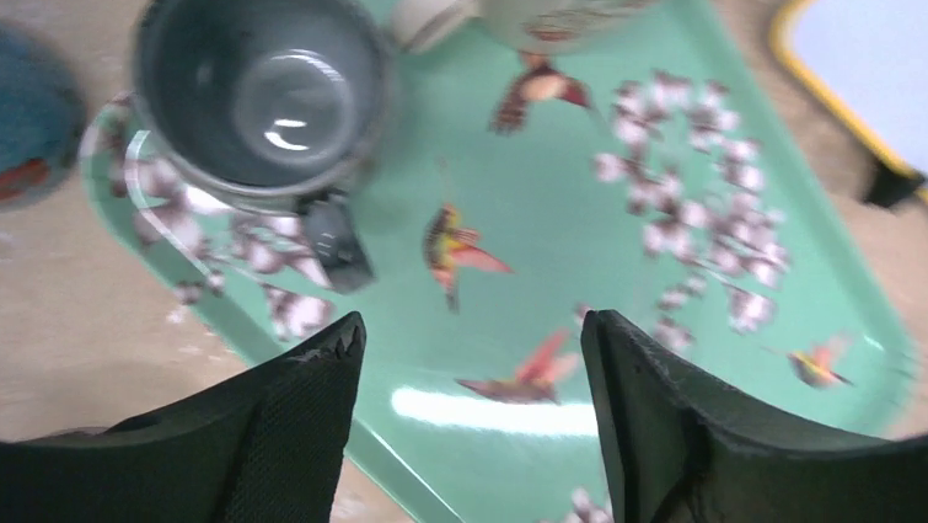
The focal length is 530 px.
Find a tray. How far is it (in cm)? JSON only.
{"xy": [473, 442], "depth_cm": 29.8}
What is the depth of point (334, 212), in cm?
19.6
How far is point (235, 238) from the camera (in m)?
0.254
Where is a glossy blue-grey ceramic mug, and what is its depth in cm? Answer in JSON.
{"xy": [264, 62], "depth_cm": 19.2}
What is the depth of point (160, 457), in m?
0.062
